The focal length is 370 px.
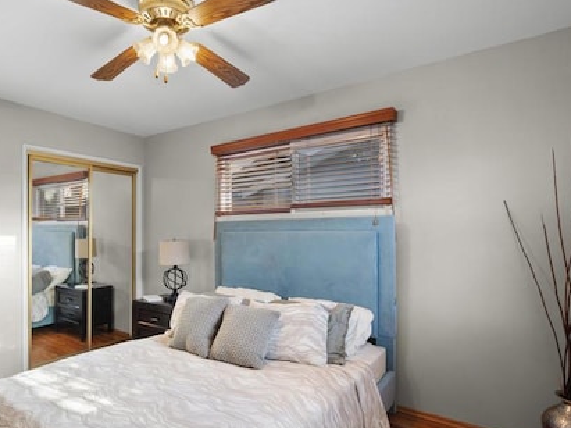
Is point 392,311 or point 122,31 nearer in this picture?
point 122,31

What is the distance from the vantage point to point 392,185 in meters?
2.93

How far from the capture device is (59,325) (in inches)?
138

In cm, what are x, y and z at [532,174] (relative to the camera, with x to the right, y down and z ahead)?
(151, -24, 255)

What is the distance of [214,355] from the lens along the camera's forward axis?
226 centimetres

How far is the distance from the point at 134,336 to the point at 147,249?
116 cm

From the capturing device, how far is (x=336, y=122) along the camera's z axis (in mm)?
3082

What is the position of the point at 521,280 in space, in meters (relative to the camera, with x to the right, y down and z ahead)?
(1.46, 0.42, 2.53)

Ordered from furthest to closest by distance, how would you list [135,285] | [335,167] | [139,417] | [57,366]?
[135,285]
[335,167]
[57,366]
[139,417]

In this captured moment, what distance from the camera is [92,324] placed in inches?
148

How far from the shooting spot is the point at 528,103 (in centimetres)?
259

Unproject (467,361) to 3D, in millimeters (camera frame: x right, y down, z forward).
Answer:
(1206, 1011, 2649)

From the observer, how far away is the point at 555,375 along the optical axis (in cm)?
244

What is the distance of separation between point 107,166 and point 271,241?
219 centimetres

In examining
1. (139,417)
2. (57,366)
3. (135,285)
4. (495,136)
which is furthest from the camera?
(135,285)

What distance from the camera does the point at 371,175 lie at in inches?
118

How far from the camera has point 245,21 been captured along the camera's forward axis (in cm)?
216

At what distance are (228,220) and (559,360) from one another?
8.80ft

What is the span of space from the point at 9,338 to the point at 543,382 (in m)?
4.12

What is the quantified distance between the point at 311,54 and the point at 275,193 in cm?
125

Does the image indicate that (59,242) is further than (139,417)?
Yes

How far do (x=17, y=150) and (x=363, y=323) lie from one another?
11.0 ft
